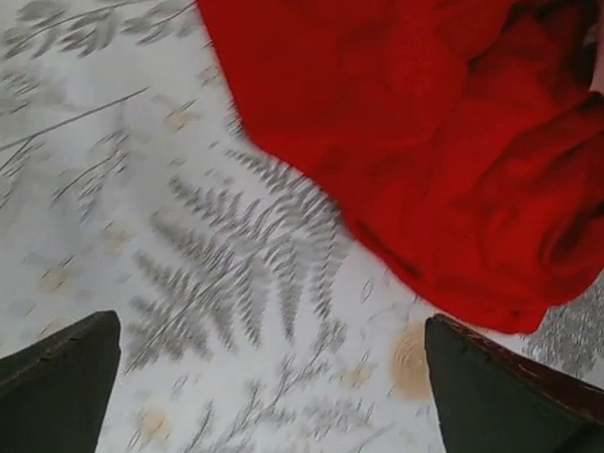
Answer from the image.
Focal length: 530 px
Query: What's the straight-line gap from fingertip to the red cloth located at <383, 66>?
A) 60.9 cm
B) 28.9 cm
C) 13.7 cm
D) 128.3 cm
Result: C
